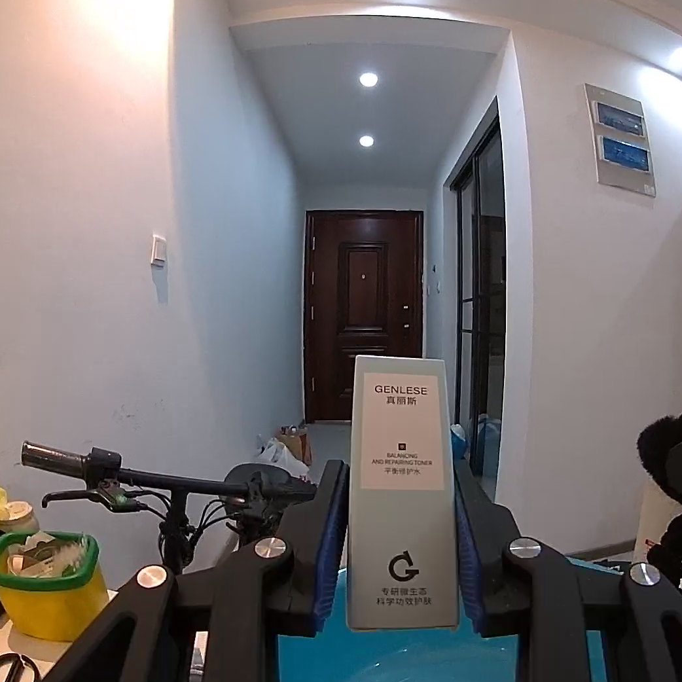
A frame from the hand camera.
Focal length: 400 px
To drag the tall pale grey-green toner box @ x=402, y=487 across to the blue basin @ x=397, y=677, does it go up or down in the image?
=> down
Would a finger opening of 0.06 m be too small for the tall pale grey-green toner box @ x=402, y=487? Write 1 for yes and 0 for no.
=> 0
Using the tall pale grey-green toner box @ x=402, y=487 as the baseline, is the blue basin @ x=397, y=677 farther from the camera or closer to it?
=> farther
